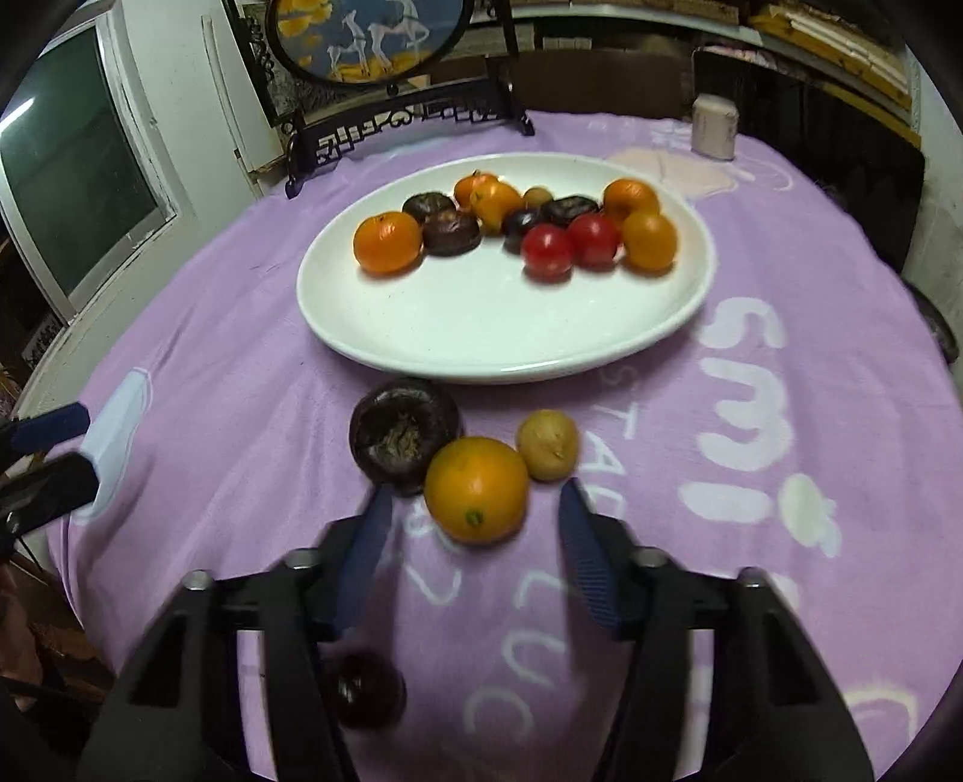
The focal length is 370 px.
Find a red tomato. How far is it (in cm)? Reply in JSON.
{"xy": [596, 240], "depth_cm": 18.6}
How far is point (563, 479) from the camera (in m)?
0.136
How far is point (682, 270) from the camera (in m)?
0.175
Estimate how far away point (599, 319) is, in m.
0.177
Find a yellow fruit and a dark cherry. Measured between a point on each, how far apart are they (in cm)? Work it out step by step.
Yellow fruit: at (476, 482), depth ≈ 10.9 cm
Dark cherry: at (366, 688), depth ≈ 7.7 cm
Offset across the image ≈ 6.5 cm
Depth offset = 10.9 − 7.7 = 3.2 cm
Straight-line distance = √(offset across the image² + depth offset²) = √(6.5² + 3.2²) = 7.2 cm
